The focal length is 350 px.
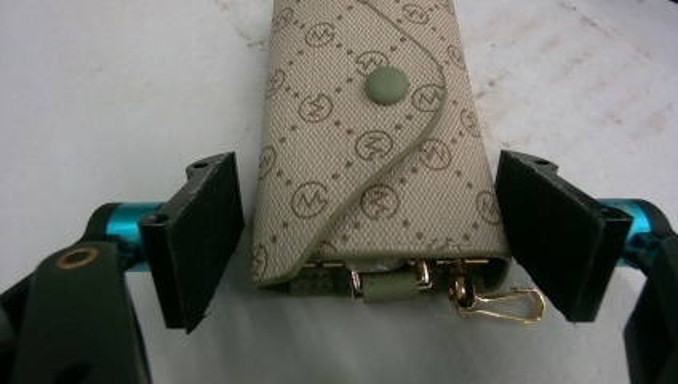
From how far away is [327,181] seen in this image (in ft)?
0.256

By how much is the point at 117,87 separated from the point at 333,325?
4.32 inches

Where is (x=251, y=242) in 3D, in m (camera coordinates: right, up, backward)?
(-0.023, -0.014, -0.093)

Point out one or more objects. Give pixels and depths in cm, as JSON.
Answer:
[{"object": "patterned key pouch", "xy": [376, 151], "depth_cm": 7.9}]

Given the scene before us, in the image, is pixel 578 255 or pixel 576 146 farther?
pixel 576 146

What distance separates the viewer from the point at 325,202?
7.7 centimetres

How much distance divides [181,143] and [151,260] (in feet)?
0.193

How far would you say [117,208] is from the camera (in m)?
0.073

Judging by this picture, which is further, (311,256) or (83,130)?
(83,130)

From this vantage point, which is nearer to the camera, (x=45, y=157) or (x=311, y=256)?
(x=311, y=256)

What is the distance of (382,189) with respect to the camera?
0.079 m

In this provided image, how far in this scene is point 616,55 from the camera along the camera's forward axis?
0.130 m

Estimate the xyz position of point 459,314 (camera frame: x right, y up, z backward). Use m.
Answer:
(0.032, -0.032, -0.091)

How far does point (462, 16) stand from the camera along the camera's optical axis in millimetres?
138

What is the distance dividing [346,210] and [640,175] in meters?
0.099

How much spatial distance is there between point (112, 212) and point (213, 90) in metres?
0.063

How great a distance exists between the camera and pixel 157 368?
0.084 meters

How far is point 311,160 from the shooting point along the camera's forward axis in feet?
0.264
